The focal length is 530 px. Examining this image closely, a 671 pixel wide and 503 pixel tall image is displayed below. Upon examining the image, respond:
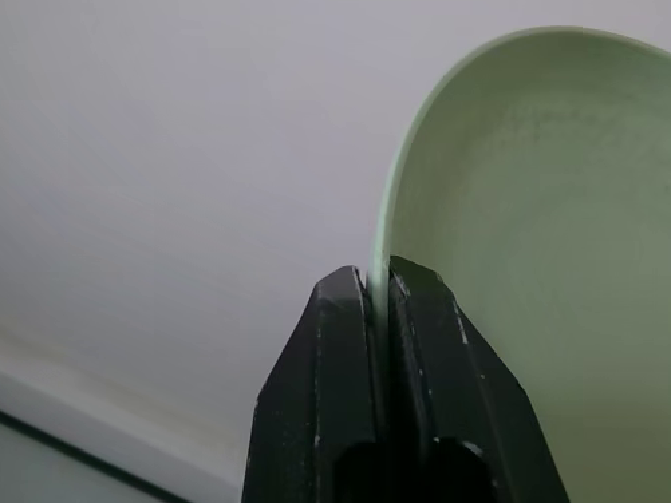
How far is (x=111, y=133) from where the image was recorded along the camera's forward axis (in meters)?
0.852

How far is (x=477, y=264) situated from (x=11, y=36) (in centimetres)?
93.2

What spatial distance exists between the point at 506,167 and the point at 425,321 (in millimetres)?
83

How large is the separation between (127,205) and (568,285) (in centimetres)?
92.0

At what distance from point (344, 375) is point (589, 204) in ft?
0.399

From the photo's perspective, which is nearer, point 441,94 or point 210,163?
point 441,94

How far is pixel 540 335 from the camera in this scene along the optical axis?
0.129 metres

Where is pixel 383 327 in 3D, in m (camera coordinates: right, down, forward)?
(0.007, 0.011, 0.080)

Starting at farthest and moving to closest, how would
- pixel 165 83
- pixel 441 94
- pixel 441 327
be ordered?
pixel 165 83 > pixel 441 94 > pixel 441 327

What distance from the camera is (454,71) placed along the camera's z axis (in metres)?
0.124

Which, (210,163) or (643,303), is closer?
(643,303)

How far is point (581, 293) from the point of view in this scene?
14.2cm

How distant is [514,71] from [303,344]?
0.104 meters

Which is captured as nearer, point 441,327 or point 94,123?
point 441,327

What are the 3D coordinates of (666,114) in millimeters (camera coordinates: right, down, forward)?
(105, -44, 170)

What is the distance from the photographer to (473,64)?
0.420 ft

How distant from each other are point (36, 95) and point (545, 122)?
91.7 centimetres

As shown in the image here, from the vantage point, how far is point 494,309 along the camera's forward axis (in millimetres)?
125

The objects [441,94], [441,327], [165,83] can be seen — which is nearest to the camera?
[441,327]

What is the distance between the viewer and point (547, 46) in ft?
0.471

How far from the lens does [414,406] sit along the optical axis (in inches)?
2.59

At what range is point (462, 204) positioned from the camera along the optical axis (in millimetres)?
129

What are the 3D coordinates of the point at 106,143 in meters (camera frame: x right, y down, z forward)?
(-0.381, -0.180, 0.868)
